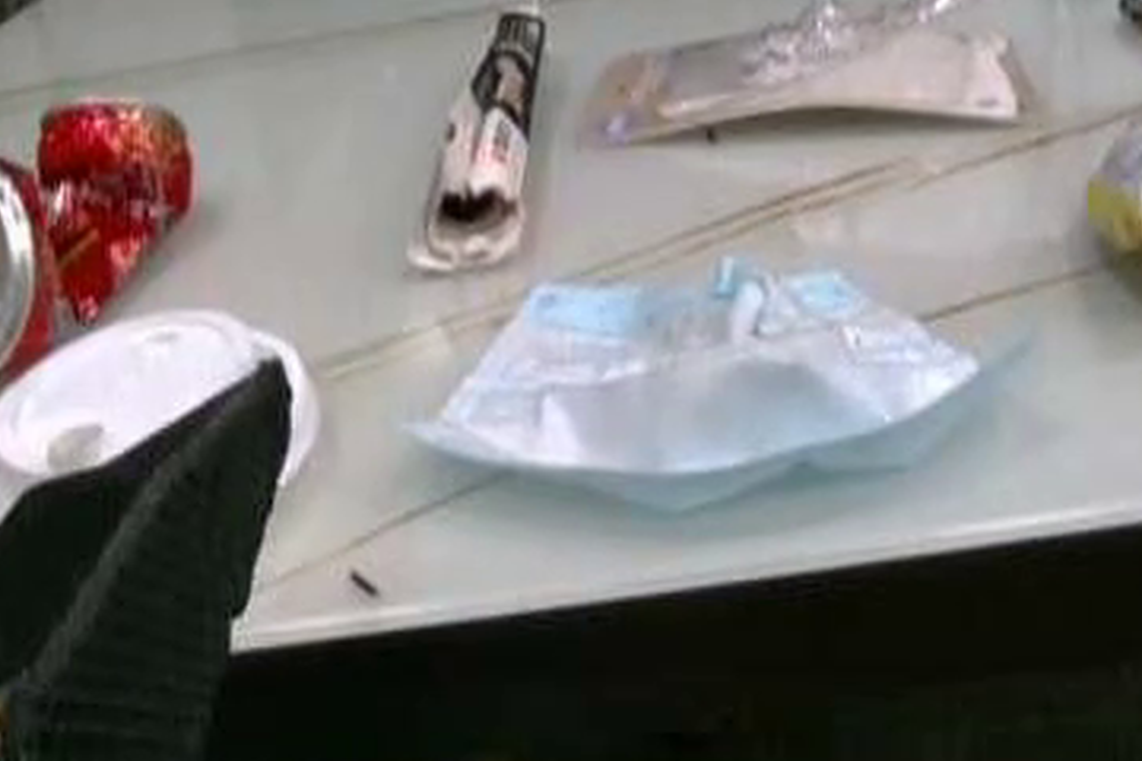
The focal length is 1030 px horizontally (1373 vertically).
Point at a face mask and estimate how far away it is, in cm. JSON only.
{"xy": [712, 382], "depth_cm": 26.2}
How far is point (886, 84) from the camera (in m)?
0.427
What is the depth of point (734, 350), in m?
0.262
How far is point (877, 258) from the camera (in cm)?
34.1
